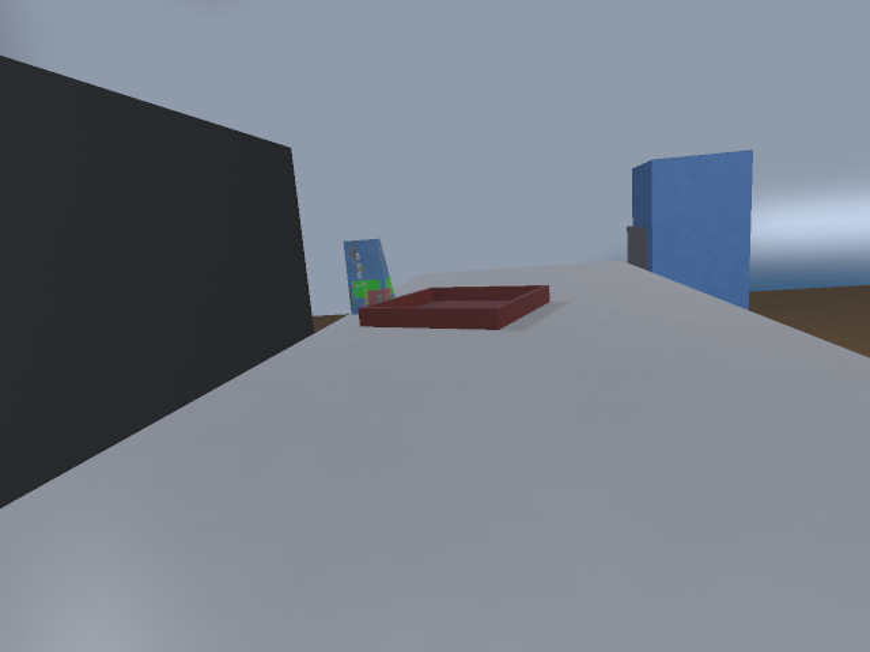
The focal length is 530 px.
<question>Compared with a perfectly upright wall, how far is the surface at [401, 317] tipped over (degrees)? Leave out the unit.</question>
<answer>0</answer>
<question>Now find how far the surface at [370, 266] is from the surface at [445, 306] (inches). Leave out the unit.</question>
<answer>5.0</answer>
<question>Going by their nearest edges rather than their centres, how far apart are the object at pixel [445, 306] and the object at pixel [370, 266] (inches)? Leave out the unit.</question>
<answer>0.9</answer>
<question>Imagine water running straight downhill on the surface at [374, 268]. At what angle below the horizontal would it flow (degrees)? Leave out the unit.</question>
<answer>90</answer>
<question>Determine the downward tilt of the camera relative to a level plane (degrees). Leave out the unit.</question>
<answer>11</answer>
